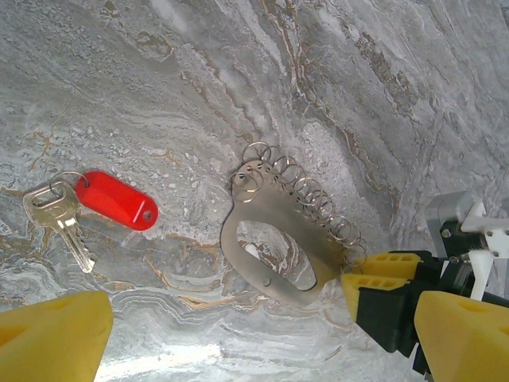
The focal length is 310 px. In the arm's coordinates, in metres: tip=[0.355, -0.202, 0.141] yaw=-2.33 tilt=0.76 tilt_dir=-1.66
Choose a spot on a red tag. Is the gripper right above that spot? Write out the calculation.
Red tag: pixel (118, 200)
Where the gripper would land: (143, 247)
Gap right in the picture ≈ -0.015 m
Gap up in the picture ≈ 0.030 m
Picture right, in the arm's axes = (cos(yaw), sin(yaw)) = (cos(-2.33), sin(-2.33)) = (-0.688, -0.725)
Picture up, in the arm's axes = (-sin(yaw), cos(yaw)) = (0.725, -0.688)
Move = gap right · picture right + gap up · picture up = -0.015 · (-0.688, -0.725) + 0.030 · (0.725, -0.688) = (0.032, -0.010) m
Target = tip + move = (0.355, -0.202) + (0.032, -0.010) = (0.387, -0.212) m
Length of the move = √(0.032² + (-0.010)²) = 0.034 m
Lined up (within 0.02 m)? 0.034 ≥ 0.02, so no
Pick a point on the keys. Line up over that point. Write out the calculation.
Keys: pixel (57, 214)
Where the gripper would land: (143, 247)
Gap right in the picture ≈ -0.045 m
Gap up in the picture ≈ 0.022 m
Picture right, in the arm's axes = (cos(yaw), sin(yaw)) = (cos(-2.33), sin(-2.33)) = (-0.688, -0.725)
Picture up, in the arm's axes = (-sin(yaw), cos(yaw)) = (0.725, -0.688)
Move = gap right · picture right + gap up · picture up = -0.045 · (-0.688, -0.725) + 0.022 · (0.725, -0.688) = (0.047, 0.017) m
Target = tip + move = (0.355, -0.202) + (0.047, 0.017) = (0.402, -0.185) m
Length of the move = √(0.047² + 0.017²) = 0.050 m
Lined up before moving (within 0.02 m)? 0.050 ≥ 0.02, so no
